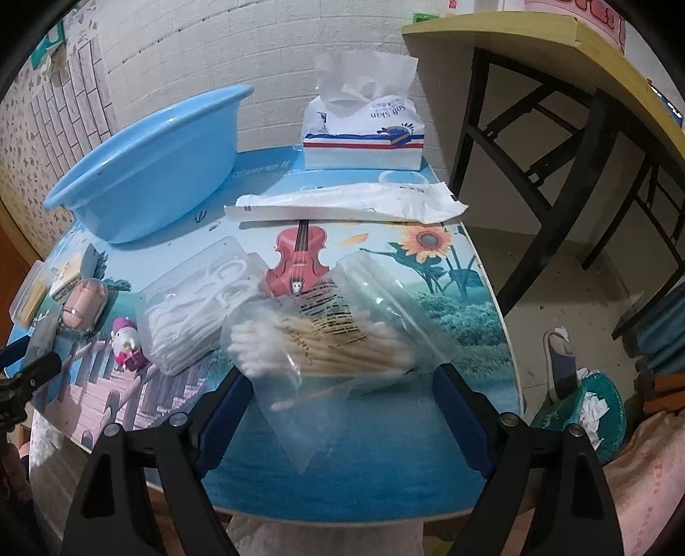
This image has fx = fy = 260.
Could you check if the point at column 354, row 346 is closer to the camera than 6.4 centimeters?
no
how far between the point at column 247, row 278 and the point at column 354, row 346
about 6.9 centimeters
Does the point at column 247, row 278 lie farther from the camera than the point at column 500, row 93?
no
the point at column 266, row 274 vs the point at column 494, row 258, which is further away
the point at column 494, row 258
